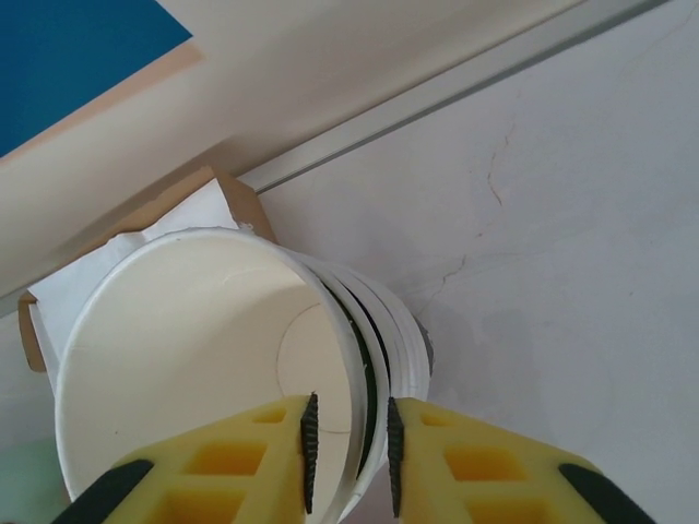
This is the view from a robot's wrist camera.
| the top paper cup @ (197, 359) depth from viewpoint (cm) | 15.1 |
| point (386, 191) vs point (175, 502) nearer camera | point (175, 502) |
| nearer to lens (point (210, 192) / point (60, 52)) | point (60, 52) |
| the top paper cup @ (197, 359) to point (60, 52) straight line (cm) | 18.1 |
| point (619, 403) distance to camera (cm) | 25.0 |
